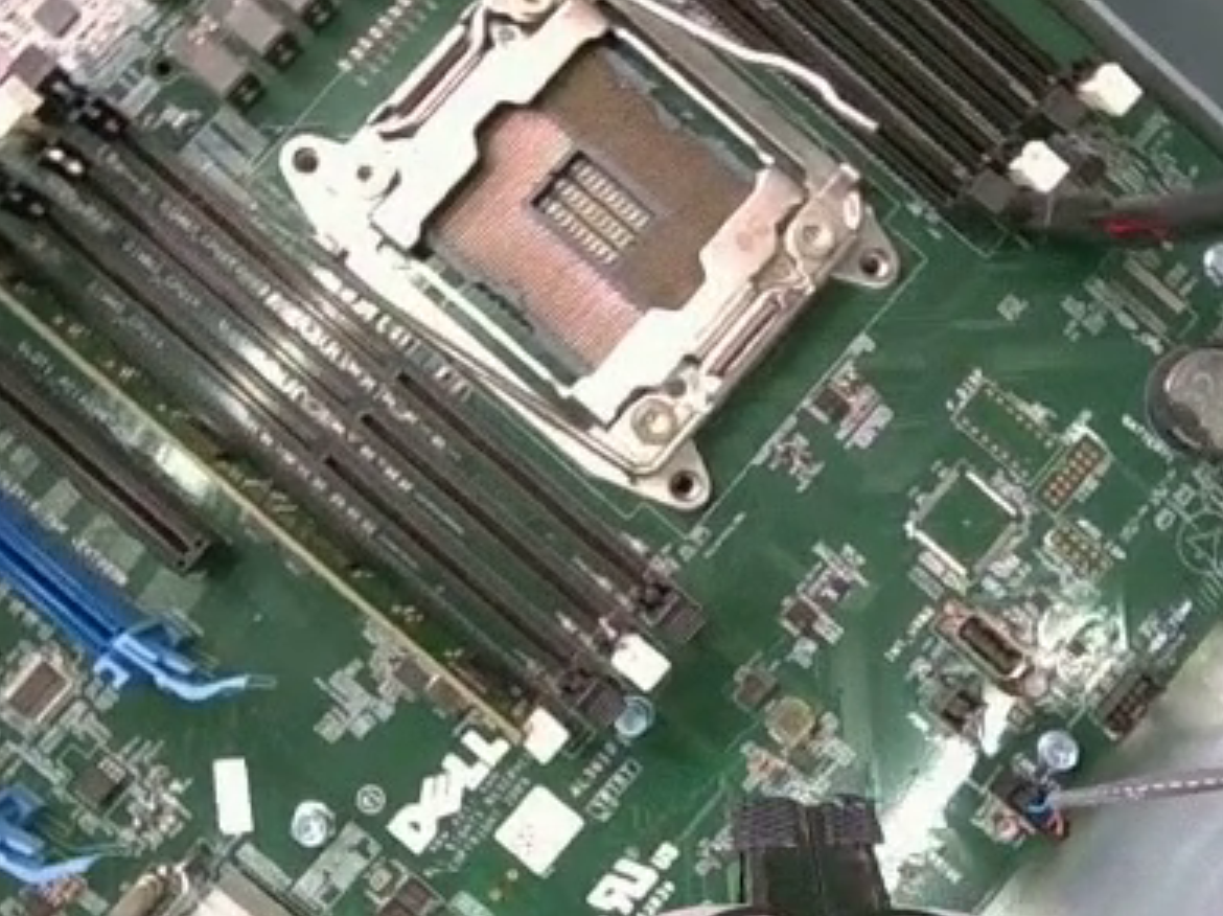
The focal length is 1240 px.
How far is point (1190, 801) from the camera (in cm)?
25.0
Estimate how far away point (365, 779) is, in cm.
23.0
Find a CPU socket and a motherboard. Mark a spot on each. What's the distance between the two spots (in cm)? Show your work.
CPU socket: pixel (581, 208), depth ≈ 23.5 cm
Motherboard: pixel (421, 396), depth ≈ 22.9 cm
Offset across the image ≈ 4.6 cm
Depth offset = 23.5 − 22.9 = 0.6 cm
Distance = √(offset across the image² + depth offset²) = √(4.6² + 0.6²) = 4.6 cm
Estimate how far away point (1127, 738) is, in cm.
24.4
